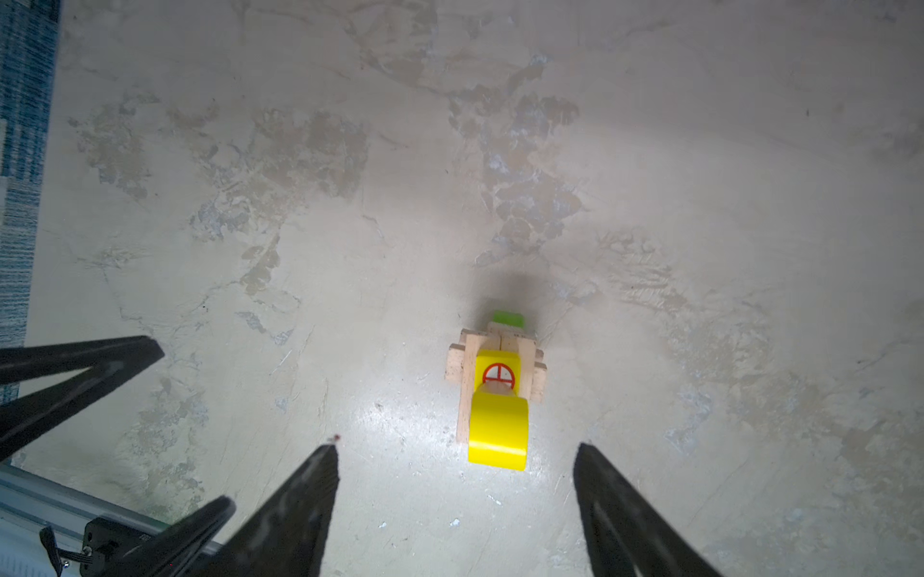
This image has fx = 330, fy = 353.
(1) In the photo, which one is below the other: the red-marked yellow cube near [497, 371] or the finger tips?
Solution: The finger tips.
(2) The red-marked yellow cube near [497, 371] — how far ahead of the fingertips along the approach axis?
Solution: 10 centimeters.
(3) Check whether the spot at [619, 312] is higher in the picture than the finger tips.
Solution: Yes.
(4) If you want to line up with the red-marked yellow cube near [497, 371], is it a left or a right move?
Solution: Right.
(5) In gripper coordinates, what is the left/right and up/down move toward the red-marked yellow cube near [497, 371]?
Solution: Right by 3 centimeters, down by 5 centimeters.
